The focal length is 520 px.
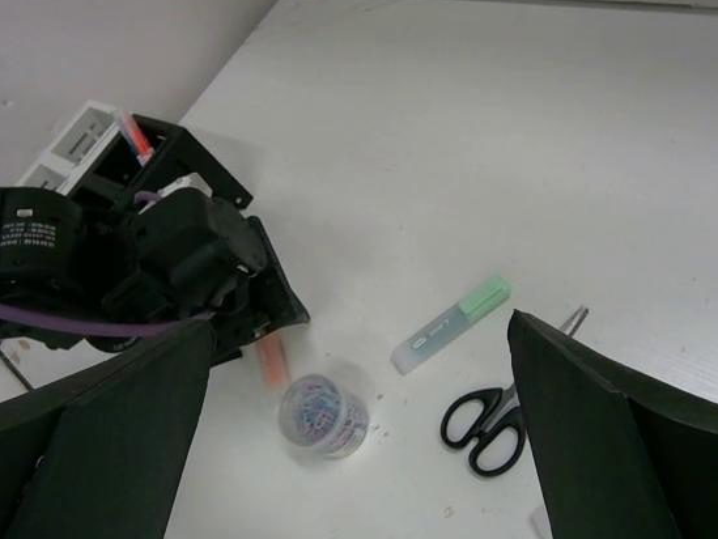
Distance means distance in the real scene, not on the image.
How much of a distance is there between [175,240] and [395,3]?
569 mm

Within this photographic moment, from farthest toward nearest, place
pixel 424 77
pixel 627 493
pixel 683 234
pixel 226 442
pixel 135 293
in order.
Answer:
pixel 424 77
pixel 226 442
pixel 683 234
pixel 135 293
pixel 627 493

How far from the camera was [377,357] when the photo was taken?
1.542 ft

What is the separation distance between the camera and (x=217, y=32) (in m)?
0.830

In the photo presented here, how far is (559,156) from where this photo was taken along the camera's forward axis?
491 mm

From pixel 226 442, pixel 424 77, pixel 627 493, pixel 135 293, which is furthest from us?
pixel 424 77

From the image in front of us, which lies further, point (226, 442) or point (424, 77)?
point (424, 77)

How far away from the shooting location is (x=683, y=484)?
63mm

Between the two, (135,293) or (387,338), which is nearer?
(135,293)

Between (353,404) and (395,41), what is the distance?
48.5cm

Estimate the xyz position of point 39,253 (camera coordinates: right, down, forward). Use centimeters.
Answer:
(-16.7, -0.9, 27.4)

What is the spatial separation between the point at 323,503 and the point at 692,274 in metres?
0.348

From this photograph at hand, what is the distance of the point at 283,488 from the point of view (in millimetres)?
449

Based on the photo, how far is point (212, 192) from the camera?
591mm

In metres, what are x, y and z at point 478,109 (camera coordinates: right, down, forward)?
(0.131, -0.177, 0.562)

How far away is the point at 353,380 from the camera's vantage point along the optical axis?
469mm

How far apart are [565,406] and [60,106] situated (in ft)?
2.587

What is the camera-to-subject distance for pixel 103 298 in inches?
12.11

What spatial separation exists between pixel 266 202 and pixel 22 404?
1.821 feet

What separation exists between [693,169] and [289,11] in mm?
649

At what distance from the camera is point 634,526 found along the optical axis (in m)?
0.076

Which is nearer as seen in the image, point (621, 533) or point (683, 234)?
point (621, 533)

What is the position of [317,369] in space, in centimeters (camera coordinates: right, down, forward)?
(-3.9, 9.4, 49.0)
